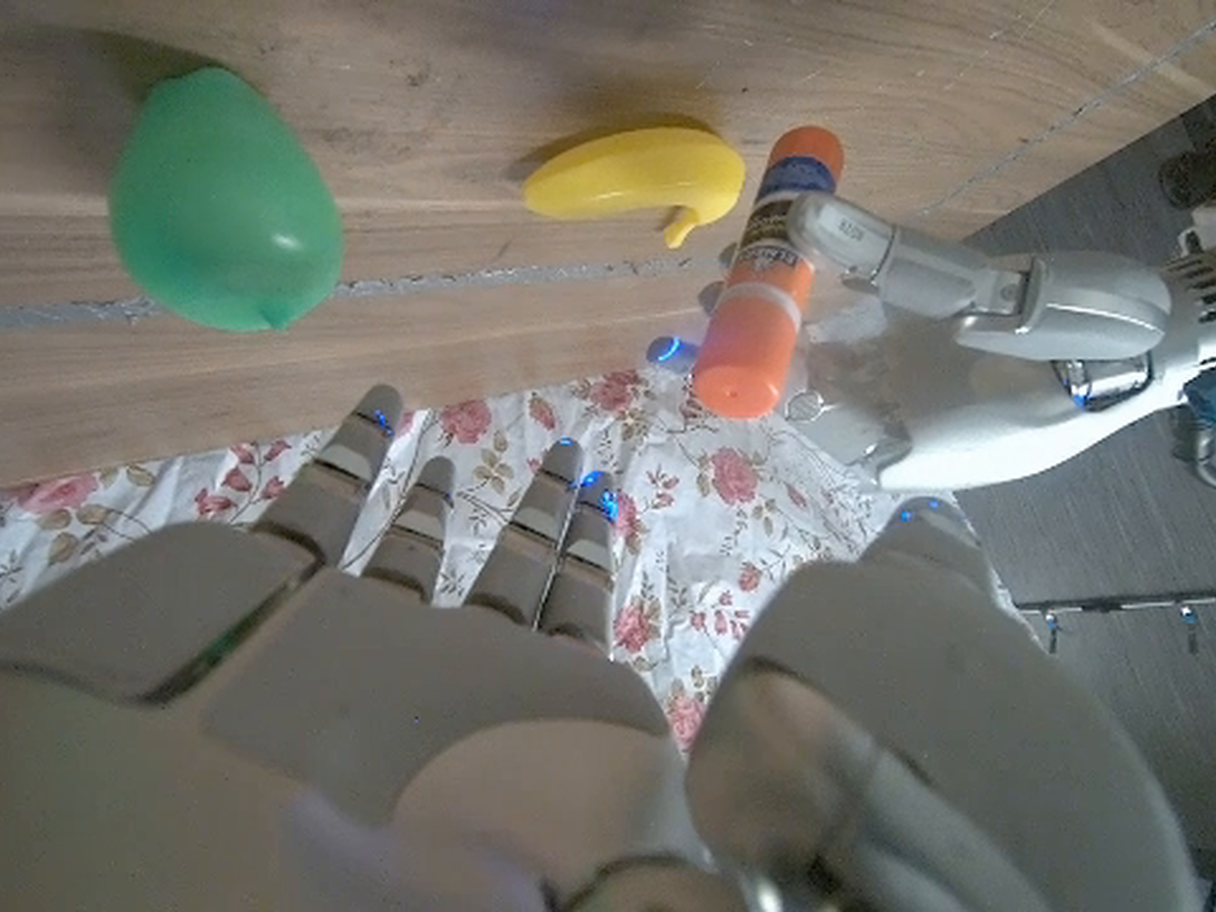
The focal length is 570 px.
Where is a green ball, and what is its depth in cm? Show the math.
Position in the image: (224, 214)
Edges: (126, 269), (301, 152)
Size in pixels = √((301 − 126)² + (269 − 152)²) = 211 px
Physical size ≈ 6.5 cm
Distance from the camera = focal length × physical size ÷ size in pixels = 570 × 6.5 ÷ 211 = 17.6 cm
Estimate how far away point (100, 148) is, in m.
0.205
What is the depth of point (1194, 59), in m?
0.462
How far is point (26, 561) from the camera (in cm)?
45.5
